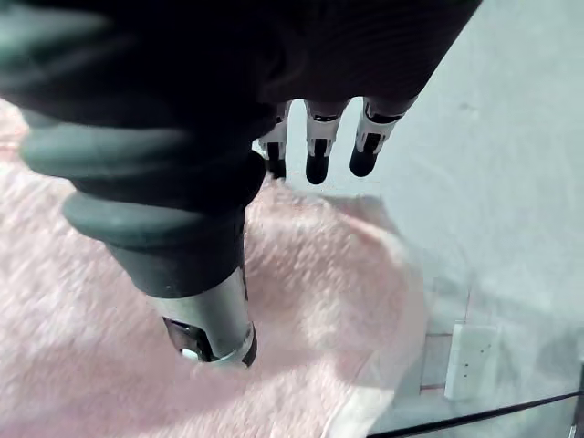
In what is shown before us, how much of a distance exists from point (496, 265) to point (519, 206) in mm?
86

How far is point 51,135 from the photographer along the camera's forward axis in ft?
0.146

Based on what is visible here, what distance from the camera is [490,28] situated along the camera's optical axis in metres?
0.311

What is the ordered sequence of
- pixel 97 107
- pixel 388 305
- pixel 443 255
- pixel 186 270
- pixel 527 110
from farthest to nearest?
1. pixel 527 110
2. pixel 443 255
3. pixel 388 305
4. pixel 186 270
5. pixel 97 107

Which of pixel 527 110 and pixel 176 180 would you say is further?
pixel 527 110

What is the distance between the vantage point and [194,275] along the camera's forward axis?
0.064 m

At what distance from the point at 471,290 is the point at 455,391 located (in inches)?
4.51

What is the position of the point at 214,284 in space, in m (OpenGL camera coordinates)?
(-0.017, -0.014, -0.069)

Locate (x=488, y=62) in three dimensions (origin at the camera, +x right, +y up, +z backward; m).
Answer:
(0.233, 0.190, -0.310)

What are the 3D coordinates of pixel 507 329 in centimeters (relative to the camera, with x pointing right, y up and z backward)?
(28.4, -12.7, -34.7)

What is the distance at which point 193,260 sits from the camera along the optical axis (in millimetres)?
61

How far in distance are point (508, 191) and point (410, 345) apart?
231 mm

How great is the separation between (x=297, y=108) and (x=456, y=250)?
23.0 cm

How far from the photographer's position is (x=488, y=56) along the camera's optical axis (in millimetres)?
310

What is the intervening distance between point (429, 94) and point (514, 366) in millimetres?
361

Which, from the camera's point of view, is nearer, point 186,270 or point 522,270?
point 186,270

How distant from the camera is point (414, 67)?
6.6cm

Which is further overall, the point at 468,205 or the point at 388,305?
the point at 468,205

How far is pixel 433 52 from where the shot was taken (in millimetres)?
63

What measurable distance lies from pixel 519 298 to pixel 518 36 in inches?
13.09

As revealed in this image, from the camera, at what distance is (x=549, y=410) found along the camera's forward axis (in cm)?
40.7

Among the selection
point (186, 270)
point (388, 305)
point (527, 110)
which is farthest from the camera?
point (527, 110)

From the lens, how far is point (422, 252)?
272mm
